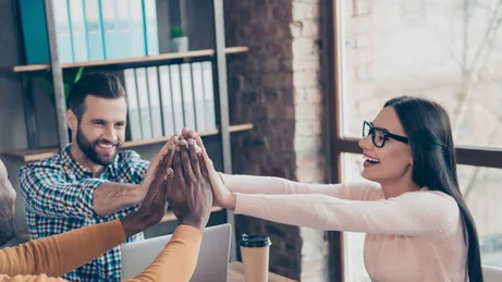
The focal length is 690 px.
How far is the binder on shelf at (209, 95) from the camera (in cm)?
363.1
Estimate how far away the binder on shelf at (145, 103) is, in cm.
345.9
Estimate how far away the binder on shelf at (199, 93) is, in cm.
360.5
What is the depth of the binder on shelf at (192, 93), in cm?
357.4
